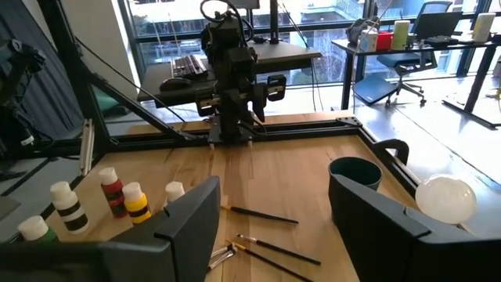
<question>Along the gripper's pointing direction, how far is the fingertip plane from the white cap @ (34,228)?</question>
<answer>Approximately 18.6 cm.</answer>
<question>Q: fingertip offset to the yellow bottle in gripper frame?</question>
<answer>20.5 cm to the left, 18.1 cm down and 25.4 cm forward, relative to the hand.</answer>
<question>gripper has to go right for the white cap @ (34,228)?</question>
<answer>no</answer>
